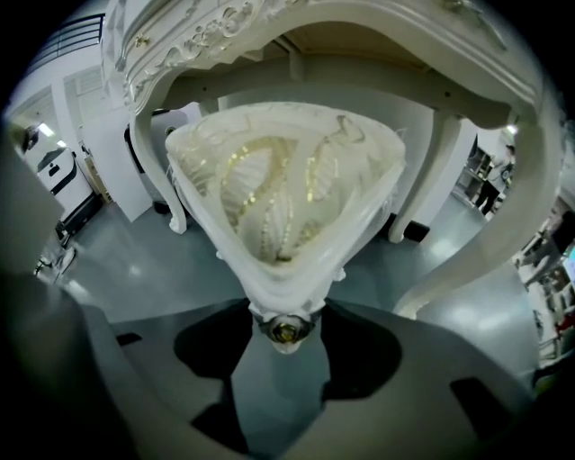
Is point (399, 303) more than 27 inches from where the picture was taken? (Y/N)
N
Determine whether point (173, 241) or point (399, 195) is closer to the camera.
Point (399, 195)
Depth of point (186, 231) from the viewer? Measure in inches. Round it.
24 inches
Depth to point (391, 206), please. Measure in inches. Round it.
20 inches
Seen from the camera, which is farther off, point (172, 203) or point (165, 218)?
Point (165, 218)
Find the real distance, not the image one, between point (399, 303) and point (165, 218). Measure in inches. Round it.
49 inches
